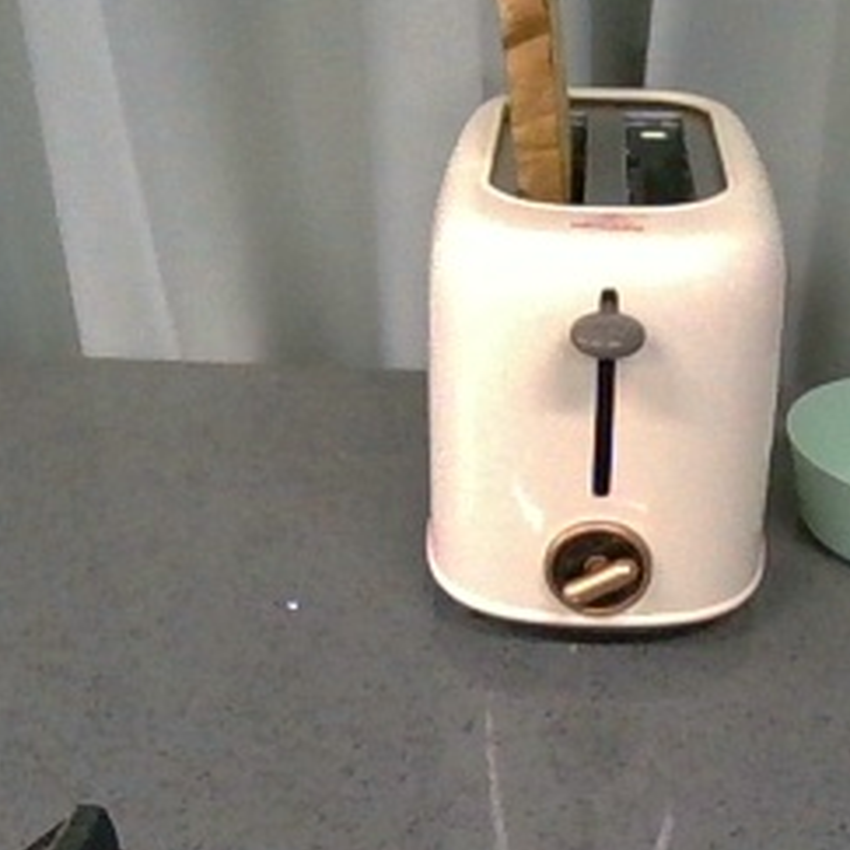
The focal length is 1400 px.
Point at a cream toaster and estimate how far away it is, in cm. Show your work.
Location: (603, 327)
Edges: (428, 360), (778, 360)
Size in the image = 778 - 428 = 350 px
Physical size ≈ 12.4 cm
Depth = focal length · physical size / size in the image = 1400 · 12.4 / 350 = 49.6 cm
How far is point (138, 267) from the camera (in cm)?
74.2
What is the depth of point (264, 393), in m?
0.756
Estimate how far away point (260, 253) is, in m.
0.756
